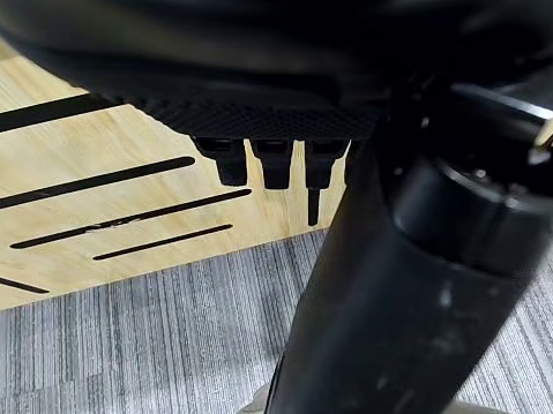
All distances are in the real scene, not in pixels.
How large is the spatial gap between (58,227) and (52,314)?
37.1 cm

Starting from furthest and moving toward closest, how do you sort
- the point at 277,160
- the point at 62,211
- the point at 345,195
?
the point at 62,211
the point at 277,160
the point at 345,195

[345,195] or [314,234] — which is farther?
[314,234]

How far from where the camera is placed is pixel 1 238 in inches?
15.97

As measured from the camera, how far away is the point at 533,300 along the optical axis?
1.953ft

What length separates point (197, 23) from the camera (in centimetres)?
4.7

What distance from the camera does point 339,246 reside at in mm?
64

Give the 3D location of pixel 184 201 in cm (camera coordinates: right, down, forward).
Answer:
(-10.6, -0.6, 42.2)

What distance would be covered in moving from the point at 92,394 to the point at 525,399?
0.739m

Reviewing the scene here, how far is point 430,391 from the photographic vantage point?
0.203 feet

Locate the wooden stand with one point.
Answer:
(59, 227)

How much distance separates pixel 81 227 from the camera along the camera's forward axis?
42.8cm

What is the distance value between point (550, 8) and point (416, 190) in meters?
0.027

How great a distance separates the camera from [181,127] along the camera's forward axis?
0.277 ft

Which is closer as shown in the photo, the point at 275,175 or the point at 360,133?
the point at 360,133

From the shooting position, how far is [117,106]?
267 mm

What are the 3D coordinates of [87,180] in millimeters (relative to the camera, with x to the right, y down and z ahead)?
(-172, -23, 341)

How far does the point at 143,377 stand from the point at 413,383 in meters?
0.675
